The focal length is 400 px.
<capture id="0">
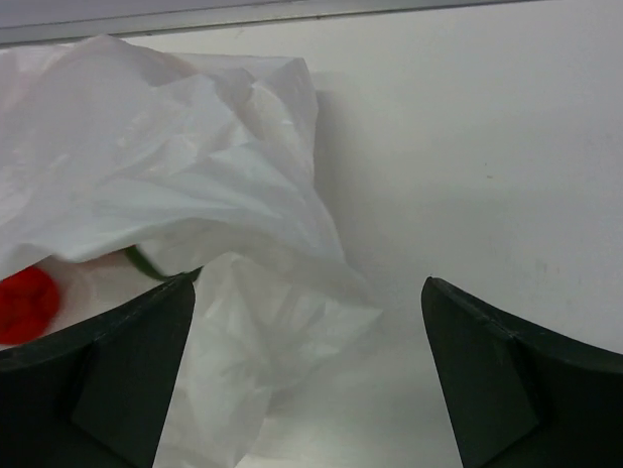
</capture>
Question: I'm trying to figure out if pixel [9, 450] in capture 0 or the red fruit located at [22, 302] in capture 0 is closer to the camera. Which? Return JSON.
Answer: {"answer": "pixel [9, 450] in capture 0"}

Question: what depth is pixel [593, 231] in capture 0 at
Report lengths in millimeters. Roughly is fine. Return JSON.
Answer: {"answer_mm": 266}

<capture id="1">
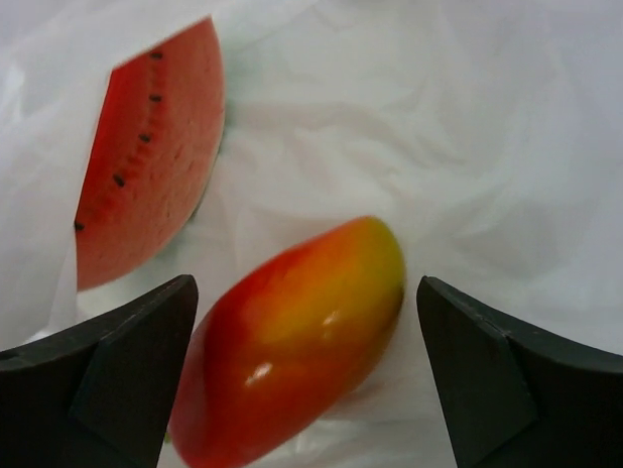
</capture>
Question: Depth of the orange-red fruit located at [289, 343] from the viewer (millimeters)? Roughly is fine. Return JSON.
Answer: {"answer_mm": 125}

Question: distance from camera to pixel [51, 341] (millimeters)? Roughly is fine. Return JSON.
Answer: {"answer_mm": 84}

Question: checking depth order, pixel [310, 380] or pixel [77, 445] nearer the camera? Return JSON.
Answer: {"answer": "pixel [77, 445]"}

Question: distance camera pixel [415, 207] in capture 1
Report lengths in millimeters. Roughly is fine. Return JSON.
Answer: {"answer_mm": 175}

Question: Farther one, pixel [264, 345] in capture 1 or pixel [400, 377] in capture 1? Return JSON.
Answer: {"answer": "pixel [400, 377] in capture 1"}

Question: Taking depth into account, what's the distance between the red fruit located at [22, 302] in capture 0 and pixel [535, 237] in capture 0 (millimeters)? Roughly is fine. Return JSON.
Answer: {"answer_mm": 373}

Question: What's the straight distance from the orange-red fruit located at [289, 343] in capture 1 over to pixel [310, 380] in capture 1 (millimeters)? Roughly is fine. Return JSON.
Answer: {"answer_mm": 14}

